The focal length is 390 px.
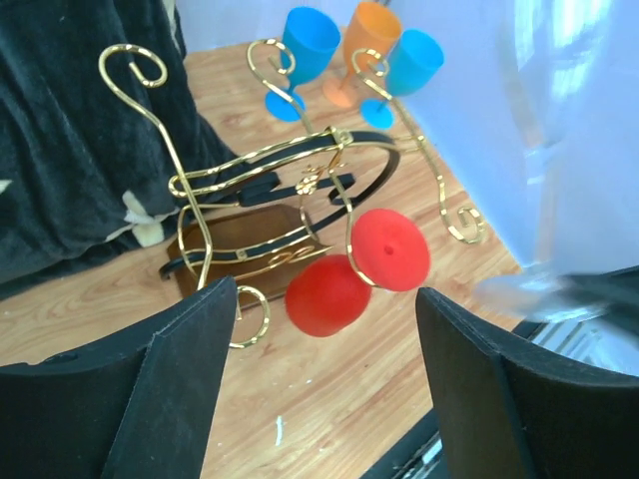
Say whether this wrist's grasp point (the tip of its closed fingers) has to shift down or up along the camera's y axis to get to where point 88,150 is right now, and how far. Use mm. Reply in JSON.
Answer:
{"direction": "up", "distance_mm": 97}

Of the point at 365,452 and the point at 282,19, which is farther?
the point at 282,19

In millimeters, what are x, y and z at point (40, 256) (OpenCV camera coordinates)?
(-270, 13, 365)

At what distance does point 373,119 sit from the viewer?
76.7 centimetres

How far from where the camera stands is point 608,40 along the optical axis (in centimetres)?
56.3

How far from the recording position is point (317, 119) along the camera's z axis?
71.6 cm

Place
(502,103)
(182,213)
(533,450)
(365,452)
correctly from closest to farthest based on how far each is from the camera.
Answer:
(533,450), (182,213), (365,452), (502,103)

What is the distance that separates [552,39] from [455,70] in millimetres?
181

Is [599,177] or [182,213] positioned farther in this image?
[599,177]

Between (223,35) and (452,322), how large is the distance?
2.383ft

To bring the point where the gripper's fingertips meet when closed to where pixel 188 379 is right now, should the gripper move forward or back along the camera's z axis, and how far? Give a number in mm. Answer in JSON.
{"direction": "back", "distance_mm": 48}

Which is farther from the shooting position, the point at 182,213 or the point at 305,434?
the point at 305,434

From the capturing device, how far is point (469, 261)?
71.5 cm

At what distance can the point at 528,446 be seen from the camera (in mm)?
66

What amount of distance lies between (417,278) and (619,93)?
0.515 meters

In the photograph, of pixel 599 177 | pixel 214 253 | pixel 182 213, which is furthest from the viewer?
pixel 599 177

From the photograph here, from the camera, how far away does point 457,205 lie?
763 millimetres

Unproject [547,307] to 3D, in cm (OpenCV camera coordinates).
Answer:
(12.0, 3.5, 20.9)

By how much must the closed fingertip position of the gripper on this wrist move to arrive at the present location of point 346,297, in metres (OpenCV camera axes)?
(0.022, 0.036, 0.236)

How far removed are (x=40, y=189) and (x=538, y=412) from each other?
1.247 feet

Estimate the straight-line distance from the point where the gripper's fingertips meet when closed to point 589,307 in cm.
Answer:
14.9

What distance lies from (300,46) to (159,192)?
0.968ft

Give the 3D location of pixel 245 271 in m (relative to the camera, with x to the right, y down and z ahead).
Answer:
(-0.112, 0.040, 0.543)

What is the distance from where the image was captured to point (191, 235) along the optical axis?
0.530m

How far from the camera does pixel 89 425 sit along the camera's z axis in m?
0.061

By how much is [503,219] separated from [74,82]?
2.528ft

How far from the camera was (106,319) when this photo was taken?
47.0 cm
